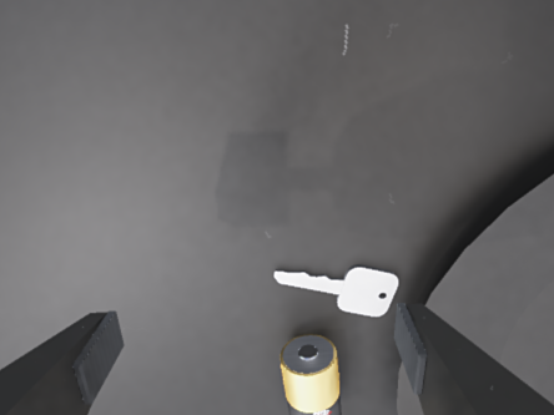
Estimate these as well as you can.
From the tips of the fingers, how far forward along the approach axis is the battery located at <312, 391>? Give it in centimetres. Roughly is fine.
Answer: roughly 4 centimetres
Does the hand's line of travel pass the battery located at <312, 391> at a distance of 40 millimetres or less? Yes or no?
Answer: no
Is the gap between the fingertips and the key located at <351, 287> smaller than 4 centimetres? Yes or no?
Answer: no
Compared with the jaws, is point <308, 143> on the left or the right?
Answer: right
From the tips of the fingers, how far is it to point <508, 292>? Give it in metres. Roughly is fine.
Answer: roughly 0.12 metres
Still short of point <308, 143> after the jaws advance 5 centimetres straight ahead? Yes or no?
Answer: yes
